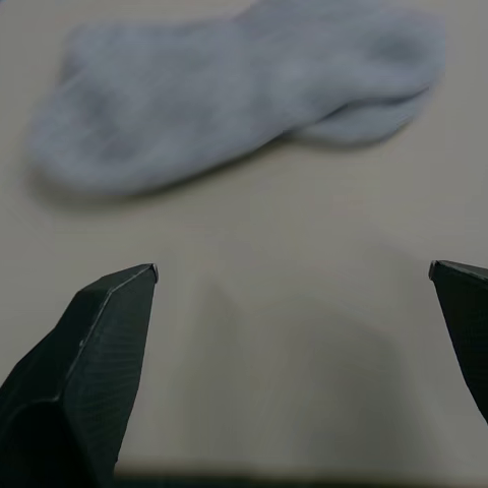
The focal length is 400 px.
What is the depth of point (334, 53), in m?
0.185
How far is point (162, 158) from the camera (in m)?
0.167
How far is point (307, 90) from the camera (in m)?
0.172
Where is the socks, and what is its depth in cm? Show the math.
Pixel: (230, 90)
Opposite edges: (31, 120), (444, 63)
Size in the image = √((444 − 31)² + (120 − 63)²) = 417 px
Real size ≈ 19.6 cm
Depth = focal length × real size / size in the image = 400 × 19.6 / 417 = 18.8 cm
